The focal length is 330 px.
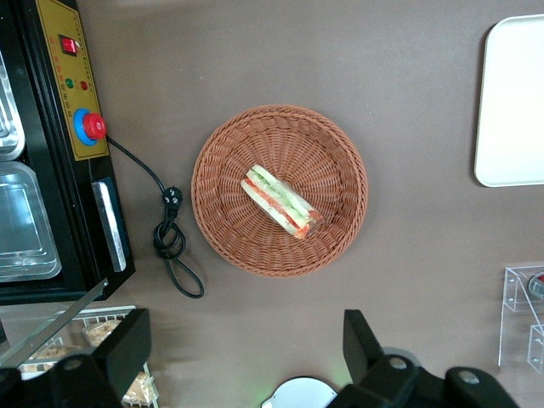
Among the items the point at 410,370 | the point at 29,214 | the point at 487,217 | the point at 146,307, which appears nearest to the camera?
the point at 410,370

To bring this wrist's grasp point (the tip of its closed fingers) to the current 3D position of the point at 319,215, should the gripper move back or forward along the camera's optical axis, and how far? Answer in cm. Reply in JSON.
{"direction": "forward", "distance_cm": 34.8}

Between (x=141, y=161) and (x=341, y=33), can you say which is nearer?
(x=341, y=33)

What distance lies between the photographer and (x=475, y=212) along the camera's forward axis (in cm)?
59.6

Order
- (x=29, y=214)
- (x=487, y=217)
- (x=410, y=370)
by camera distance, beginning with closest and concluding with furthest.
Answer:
(x=410, y=370)
(x=29, y=214)
(x=487, y=217)

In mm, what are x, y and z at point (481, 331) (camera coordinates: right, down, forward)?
(414, 245, 654)

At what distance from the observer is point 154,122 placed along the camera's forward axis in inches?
22.95

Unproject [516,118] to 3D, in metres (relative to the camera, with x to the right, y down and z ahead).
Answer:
(0.405, -0.151, 0.549)

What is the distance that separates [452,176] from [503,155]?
8.8 cm

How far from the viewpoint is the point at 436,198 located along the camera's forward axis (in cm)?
59.3

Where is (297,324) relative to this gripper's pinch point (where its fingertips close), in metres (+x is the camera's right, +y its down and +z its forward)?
(0.060, 0.184, 0.510)

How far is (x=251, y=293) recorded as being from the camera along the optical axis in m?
0.661

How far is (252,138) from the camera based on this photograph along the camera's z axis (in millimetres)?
567

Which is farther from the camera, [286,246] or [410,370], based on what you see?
[286,246]

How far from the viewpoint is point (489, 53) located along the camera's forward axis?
525 millimetres

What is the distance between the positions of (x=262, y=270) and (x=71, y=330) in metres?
0.451

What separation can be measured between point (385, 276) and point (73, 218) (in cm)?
55.2

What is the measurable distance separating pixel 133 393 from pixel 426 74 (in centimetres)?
85.3

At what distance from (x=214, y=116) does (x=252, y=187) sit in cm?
14.6

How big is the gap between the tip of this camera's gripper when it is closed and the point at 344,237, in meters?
0.425

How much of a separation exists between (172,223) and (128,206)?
92 millimetres

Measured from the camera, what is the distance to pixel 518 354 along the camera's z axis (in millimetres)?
663

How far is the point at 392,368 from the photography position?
10.1 centimetres

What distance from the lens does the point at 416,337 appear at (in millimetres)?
667

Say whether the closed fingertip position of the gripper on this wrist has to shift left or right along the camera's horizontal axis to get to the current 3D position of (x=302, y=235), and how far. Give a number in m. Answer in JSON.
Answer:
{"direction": "right", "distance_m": 0.053}

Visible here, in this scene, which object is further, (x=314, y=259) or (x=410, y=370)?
(x=314, y=259)

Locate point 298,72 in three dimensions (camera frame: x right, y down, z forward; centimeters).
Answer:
(4.1, -22.7, 55.0)
